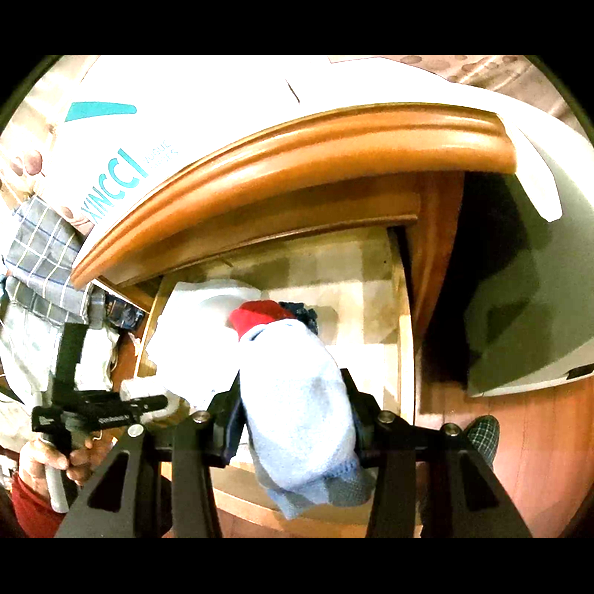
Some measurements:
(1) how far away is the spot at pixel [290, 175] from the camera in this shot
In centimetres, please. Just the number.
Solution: 8.2
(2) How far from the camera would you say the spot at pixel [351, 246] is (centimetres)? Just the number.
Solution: 30.5
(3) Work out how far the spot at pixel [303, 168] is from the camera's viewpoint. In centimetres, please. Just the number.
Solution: 7.9
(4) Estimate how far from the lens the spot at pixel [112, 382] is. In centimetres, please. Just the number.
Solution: 85.8
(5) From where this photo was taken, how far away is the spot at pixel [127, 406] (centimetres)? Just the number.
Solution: 16.9
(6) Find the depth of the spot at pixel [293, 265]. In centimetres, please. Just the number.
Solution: 33.2
